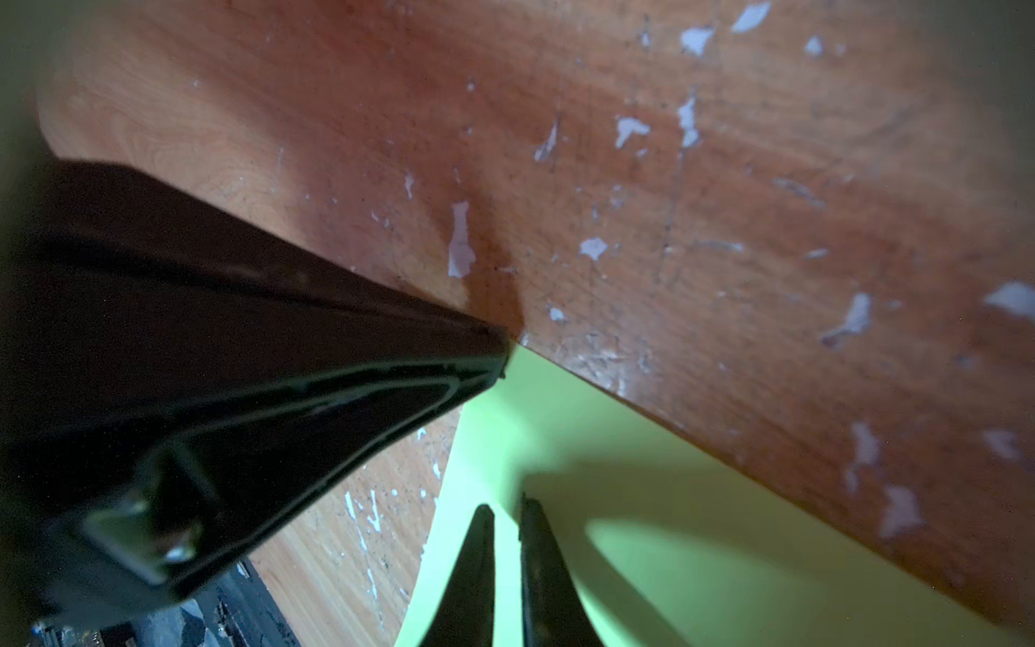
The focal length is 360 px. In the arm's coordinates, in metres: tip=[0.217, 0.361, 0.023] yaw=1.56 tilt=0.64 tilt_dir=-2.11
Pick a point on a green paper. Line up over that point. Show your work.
Green paper: at (698, 562)
Going straight down, the gripper lands at: (524, 505)
Offset right in the picture ≈ 0.044 m
Offset up in the picture ≈ 0.003 m
Picture right, in the arm's axes = (cos(yaw), sin(yaw)) = (cos(1.56), sin(1.56)) = (0.011, 1.000)
Picture up, in the arm's axes = (-sin(yaw), cos(yaw)) = (-1.000, 0.011)
Move = offset right × picture right + offset up × picture up = 0.044 × (0.011, 1.000) + 0.003 × (-1.000, 0.011) = (-0.003, 0.044) m
Target = tip + move = (0.217, 0.361) + (-0.003, 0.044) = (0.214, 0.405) m
Distance to move = √((-0.003)² + 0.044²) = 0.044 m
Lined up before moving (within 0.02 m)? 0.044 ≥ 0.02, so no
